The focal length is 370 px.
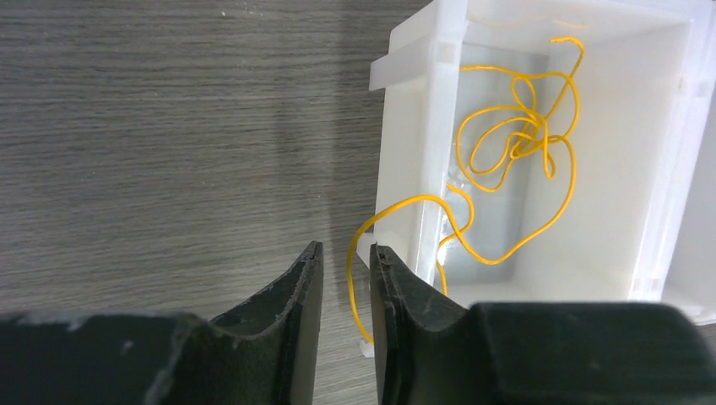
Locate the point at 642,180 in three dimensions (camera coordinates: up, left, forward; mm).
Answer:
(10, -127, 161)

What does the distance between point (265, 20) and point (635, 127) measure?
0.180 meters

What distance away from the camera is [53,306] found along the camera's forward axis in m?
0.179

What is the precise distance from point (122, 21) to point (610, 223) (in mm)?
246

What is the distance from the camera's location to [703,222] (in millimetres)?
240

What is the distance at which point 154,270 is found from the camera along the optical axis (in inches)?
7.39

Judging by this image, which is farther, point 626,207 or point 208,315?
point 208,315

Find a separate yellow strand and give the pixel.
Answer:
[515, 135]

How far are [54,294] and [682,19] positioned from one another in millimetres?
306

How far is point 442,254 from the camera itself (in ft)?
0.745

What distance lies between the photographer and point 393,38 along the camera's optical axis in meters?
0.187

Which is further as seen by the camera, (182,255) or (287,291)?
(182,255)

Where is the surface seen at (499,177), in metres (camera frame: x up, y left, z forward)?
(0.016, -0.087, 0.225)

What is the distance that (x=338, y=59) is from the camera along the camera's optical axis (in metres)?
0.188

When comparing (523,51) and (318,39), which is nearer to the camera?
(318,39)

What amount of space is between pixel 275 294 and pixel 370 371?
171mm

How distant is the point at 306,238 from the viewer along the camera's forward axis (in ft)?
0.671

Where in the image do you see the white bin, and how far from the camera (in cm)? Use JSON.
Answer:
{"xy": [405, 126], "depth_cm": 15.8}

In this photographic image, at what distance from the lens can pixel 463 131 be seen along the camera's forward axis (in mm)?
212
